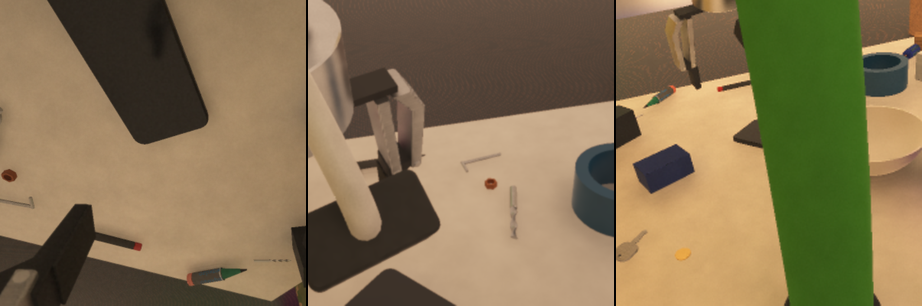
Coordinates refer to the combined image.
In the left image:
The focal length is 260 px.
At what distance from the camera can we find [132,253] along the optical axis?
0.386m

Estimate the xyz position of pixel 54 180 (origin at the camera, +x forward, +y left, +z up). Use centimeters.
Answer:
(30.7, 11.1, -3.2)

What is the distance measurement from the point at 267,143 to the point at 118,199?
17.9 centimetres

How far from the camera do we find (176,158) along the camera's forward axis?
0.259 m

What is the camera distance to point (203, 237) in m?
0.338

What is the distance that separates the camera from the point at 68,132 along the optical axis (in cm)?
25.9

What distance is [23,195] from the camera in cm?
33.3

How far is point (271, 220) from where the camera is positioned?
29.7cm

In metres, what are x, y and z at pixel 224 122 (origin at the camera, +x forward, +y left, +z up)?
(0.225, -0.063, 0.027)

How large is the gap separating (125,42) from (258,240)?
0.933 ft

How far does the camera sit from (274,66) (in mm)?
188

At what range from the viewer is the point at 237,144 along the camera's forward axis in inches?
9.32

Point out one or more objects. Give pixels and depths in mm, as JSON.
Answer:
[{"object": "nut", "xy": [9, 175], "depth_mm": 301}, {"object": "hex key", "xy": [15, 202], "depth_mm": 341}, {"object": "marker", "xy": [212, 275], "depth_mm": 373}, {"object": "phone", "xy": [131, 50], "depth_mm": 191}, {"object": "pen", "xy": [117, 242], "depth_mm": 357}]

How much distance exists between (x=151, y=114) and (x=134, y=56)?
0.049 meters
